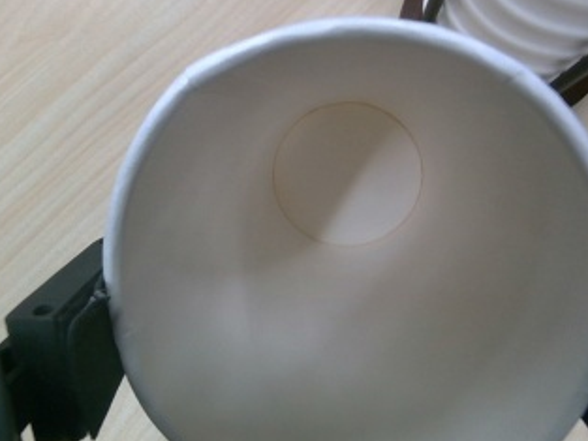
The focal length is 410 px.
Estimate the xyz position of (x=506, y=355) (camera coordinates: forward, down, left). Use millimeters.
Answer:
(80, 26, -41)

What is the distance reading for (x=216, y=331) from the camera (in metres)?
0.094

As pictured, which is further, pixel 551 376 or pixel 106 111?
pixel 106 111

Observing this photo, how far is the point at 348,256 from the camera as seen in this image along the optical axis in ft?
0.469

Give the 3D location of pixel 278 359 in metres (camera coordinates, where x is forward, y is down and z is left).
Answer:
(0.099, 0.034, 0.004)

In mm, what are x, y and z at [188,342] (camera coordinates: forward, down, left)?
(87, 26, 23)

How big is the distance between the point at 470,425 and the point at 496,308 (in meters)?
0.024

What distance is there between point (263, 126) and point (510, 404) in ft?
0.250

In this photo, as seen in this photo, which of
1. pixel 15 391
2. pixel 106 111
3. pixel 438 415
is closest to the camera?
pixel 15 391

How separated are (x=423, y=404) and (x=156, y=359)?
5.5 centimetres

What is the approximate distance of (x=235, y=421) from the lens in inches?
3.34

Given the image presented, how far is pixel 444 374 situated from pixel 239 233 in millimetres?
61

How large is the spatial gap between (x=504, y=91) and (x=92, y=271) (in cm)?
7.5

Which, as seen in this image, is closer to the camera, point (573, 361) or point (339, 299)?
point (573, 361)

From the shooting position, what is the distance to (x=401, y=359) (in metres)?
0.095

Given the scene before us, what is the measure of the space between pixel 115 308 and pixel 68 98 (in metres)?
0.191

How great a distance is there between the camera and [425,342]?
3.71 inches

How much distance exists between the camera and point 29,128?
0.216 metres

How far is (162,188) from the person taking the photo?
0.075m

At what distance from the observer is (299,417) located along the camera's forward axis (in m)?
0.089

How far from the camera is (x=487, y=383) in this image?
80 mm

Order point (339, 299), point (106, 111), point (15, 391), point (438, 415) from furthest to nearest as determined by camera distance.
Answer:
point (106, 111), point (339, 299), point (438, 415), point (15, 391)

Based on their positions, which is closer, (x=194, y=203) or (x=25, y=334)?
(x=25, y=334)
